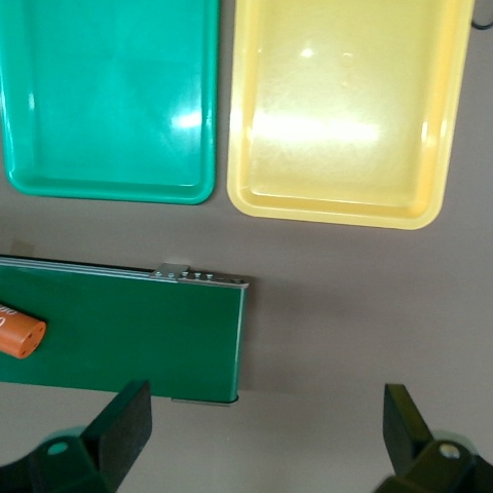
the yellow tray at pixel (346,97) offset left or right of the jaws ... right by 75 mm
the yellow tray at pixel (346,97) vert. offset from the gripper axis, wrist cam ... up by 207 mm
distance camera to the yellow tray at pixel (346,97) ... 489 mm
